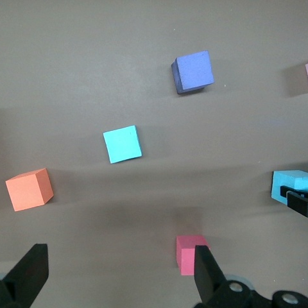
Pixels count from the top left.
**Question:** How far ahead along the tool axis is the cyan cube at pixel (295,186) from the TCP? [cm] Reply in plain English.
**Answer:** Measured along the approach axis, the fingertips are short of the cyan cube at pixel (295,186) by 31cm.

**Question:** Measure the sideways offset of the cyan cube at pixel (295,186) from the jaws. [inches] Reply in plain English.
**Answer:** I need to move sideways to line up with the cyan cube at pixel (295,186), and the move is 12in to the right.

